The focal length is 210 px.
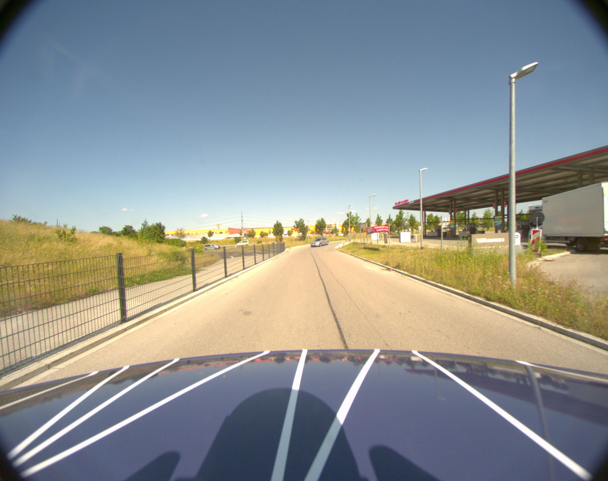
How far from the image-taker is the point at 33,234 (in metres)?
14.7

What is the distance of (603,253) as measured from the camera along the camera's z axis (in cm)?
1091

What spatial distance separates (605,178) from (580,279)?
22.7m

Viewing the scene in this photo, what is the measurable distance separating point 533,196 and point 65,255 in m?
45.7

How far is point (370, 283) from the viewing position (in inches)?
312

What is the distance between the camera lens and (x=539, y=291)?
423 centimetres

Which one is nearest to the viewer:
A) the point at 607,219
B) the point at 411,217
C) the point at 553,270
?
the point at 553,270

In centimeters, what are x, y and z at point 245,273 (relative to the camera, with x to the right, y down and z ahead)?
(-312, 158, 1119)

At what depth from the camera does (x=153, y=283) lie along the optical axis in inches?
423

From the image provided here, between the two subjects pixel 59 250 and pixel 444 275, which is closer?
pixel 444 275

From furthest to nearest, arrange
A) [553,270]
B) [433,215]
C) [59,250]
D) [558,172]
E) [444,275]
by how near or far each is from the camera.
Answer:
[433,215], [558,172], [59,250], [553,270], [444,275]

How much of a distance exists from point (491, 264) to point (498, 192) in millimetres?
23396

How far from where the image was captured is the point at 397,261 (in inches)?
480

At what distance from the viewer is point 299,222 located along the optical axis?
181 feet

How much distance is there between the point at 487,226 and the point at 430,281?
65.0 metres

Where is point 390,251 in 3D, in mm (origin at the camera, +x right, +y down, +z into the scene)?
(6151, 613, 15365)

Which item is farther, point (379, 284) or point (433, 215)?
point (433, 215)

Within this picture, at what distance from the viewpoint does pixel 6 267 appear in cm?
958

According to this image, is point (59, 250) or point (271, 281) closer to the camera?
point (271, 281)

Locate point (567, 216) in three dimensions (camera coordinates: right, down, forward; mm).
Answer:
(13768, -1390, 11194)

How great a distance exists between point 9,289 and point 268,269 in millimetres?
10299

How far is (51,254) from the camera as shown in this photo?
11728 millimetres

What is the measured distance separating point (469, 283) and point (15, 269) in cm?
1732
